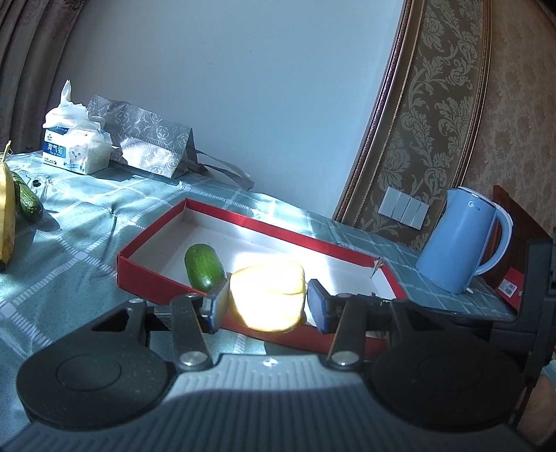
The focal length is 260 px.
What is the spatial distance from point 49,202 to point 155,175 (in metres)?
0.271

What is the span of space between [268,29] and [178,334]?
0.883 m

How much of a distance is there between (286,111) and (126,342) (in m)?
0.776

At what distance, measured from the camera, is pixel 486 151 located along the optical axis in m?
0.718

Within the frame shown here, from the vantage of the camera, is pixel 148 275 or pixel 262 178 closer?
pixel 148 275

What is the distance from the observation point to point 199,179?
601 millimetres

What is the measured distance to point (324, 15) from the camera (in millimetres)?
629

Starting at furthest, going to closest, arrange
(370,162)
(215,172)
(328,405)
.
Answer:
1. (370,162)
2. (215,172)
3. (328,405)

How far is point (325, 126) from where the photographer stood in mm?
731

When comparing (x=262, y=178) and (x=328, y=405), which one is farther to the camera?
(x=262, y=178)

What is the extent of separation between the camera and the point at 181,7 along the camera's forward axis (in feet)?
2.110

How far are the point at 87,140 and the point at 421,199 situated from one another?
0.902 meters

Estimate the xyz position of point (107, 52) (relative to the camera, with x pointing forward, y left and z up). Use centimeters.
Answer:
(68.6, 61.8, 64.3)

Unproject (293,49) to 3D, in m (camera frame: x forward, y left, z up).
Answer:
(0.681, -0.075, 0.536)

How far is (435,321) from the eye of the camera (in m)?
0.073

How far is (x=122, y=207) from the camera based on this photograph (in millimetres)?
334

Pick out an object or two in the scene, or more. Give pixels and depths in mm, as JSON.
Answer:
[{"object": "shallow red box", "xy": [153, 278], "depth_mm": 186}, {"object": "green cucumber", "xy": [203, 267], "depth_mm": 206}]

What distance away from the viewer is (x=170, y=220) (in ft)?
0.997
